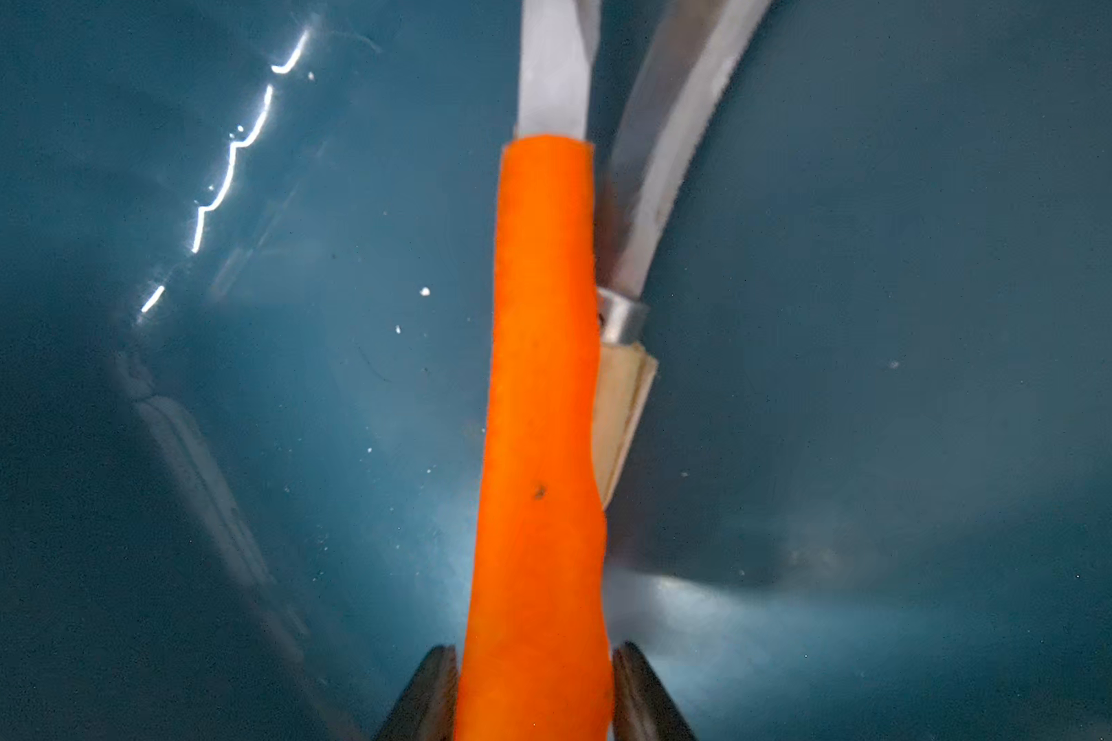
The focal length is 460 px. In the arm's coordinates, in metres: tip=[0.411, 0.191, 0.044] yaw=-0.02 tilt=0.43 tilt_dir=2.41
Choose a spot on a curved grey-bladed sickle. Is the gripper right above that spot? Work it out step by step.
Curved grey-bladed sickle: pixel (708, 25)
Where the gripper would land: (537, 670)
Error right in the picture ≈ 0.026 m
Error up in the picture ≈ 0.111 m
Picture right, in the arm's axes = (cos(yaw), sin(yaw)) = (cos(-0.02), sin(-0.02)) = (1.000, -0.020)
Picture up, in the arm's axes = (-sin(yaw), cos(yaw)) = (0.020, 1.000)
Move = error right * picture right + error up * picture up = 0.026 * (1.000, -0.020) + 0.111 * (0.020, 1.000) = (0.028, 0.110) m
Goal = tip + move = (0.411, 0.191) + (0.028, 0.110) = (0.439, 0.301) m
Distance to move = sqrt(0.028^2 + 0.110^2) = 0.114 m
Lined up (within 0.02 m)? 0.114 >= 0.02, so no
